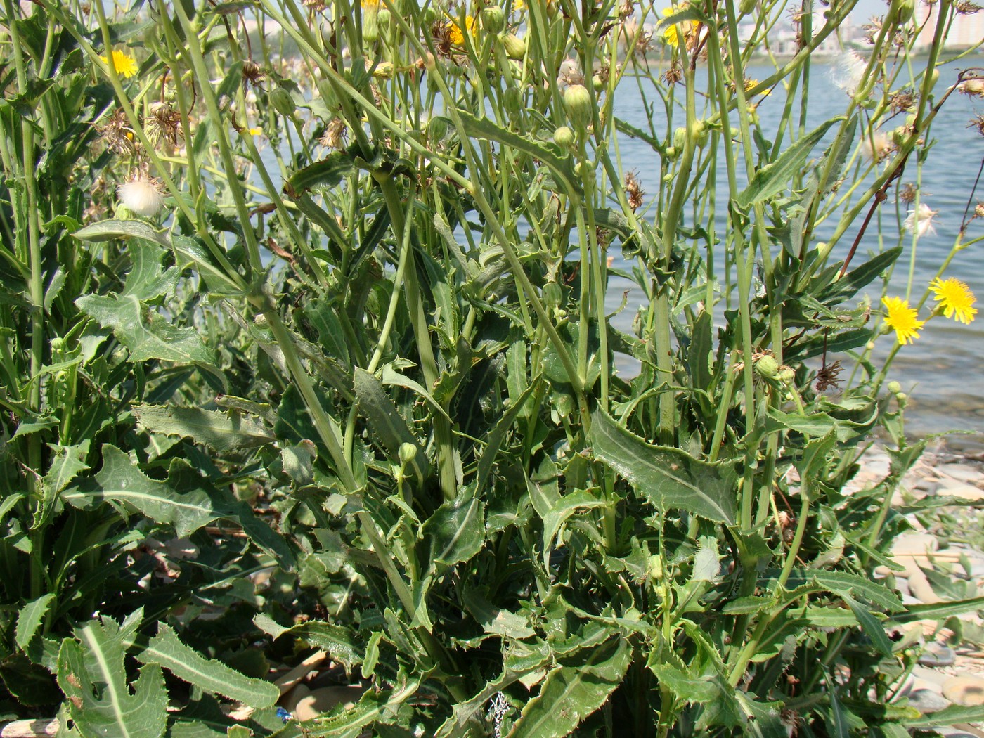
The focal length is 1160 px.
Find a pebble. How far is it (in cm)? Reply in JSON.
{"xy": [326, 701], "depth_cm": 98.7}
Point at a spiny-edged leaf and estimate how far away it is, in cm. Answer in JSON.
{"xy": [143, 495], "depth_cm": 84.6}
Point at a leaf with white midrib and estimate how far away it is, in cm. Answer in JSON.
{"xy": [665, 472], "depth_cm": 74.4}
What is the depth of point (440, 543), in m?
0.776
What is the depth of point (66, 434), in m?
0.872
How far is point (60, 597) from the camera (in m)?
0.904
